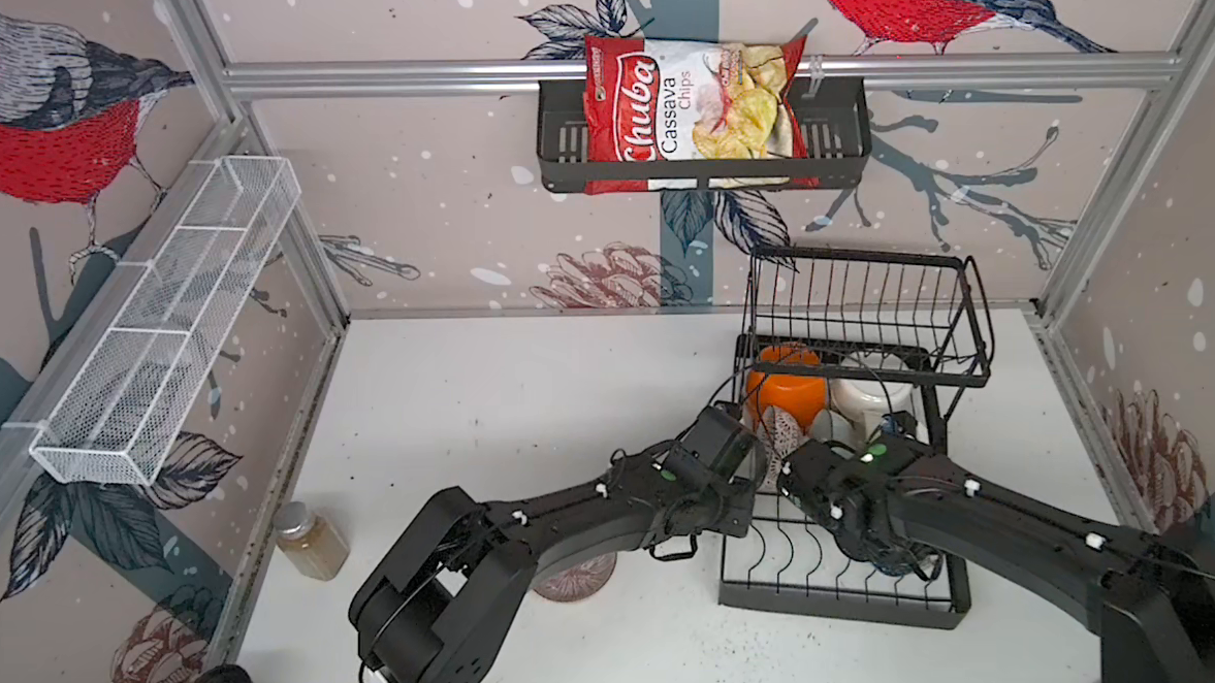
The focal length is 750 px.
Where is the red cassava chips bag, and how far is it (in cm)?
(643, 97), 88.2 cm
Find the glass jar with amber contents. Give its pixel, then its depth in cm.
(308, 540), 88.2 cm
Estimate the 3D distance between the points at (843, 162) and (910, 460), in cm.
45.0
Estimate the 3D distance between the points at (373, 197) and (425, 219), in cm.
8.3
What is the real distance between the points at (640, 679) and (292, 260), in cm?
81.3
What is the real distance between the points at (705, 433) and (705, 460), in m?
0.026
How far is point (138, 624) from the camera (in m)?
0.816
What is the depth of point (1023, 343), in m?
1.205
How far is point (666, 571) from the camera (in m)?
0.926
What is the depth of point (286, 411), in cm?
115.5
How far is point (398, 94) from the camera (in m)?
1.015
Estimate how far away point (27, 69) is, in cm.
68.7
